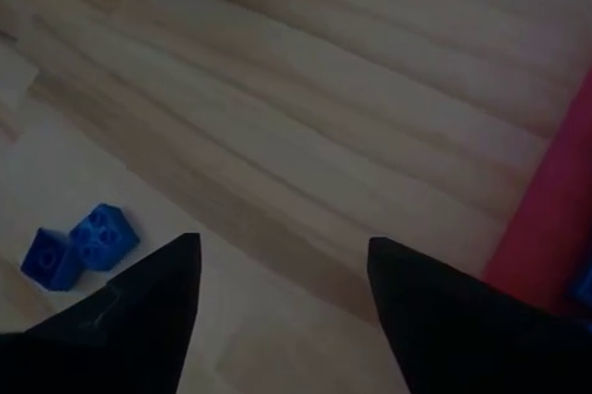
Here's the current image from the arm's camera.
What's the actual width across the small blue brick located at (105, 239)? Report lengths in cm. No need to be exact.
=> approx. 4 centimeters
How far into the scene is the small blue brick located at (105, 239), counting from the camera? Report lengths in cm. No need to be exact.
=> approx. 26 centimeters
